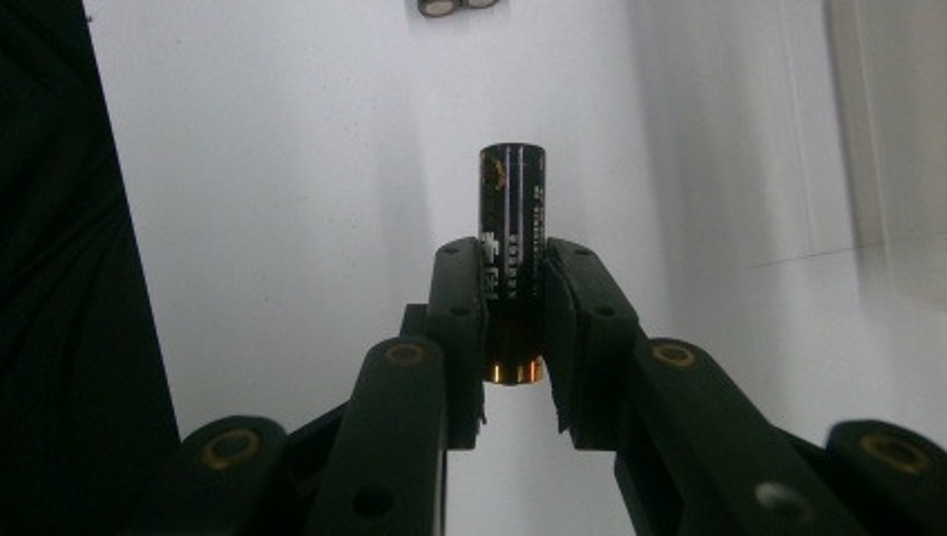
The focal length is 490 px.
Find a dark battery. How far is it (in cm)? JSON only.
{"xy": [510, 161], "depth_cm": 9.8}
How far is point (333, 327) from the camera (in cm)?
17.2
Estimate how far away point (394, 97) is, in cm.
16.6
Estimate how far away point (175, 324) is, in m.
0.17
